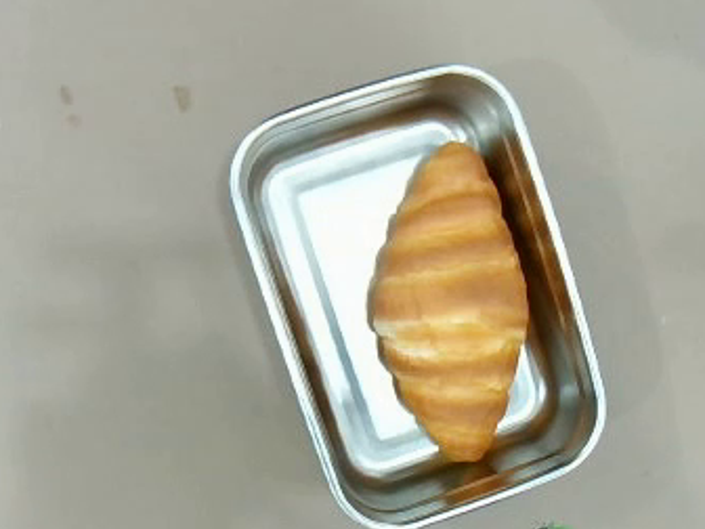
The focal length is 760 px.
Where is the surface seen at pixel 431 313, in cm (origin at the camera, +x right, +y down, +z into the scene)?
(3.4, 2.1, 32.7)

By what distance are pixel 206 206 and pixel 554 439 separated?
0.201 meters

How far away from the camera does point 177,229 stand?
14.06 inches

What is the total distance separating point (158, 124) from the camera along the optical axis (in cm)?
35.6

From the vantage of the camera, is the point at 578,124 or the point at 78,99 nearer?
the point at 78,99

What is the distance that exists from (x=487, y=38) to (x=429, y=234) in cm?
11.3

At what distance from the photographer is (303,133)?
34.4 cm

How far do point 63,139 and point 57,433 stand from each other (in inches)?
5.75

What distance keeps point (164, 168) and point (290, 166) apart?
6.0 cm

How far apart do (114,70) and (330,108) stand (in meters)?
0.112

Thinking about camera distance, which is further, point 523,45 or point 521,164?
point 523,45

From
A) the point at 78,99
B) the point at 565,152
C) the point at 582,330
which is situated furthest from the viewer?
the point at 565,152

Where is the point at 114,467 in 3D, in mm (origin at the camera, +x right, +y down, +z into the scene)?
(-118, 99, 355)

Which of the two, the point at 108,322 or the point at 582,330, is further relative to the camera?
the point at 108,322

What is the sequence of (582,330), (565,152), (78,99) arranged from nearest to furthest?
1. (582,330)
2. (78,99)
3. (565,152)

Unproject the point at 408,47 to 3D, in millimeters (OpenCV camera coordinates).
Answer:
(28, -108, 367)

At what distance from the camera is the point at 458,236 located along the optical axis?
33.1 cm

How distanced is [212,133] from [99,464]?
173mm

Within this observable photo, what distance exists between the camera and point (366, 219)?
0.365 meters

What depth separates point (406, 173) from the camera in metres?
0.366

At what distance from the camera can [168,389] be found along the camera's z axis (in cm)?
35.7

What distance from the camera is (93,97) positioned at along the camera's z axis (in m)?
0.352

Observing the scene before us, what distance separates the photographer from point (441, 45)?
36.9cm
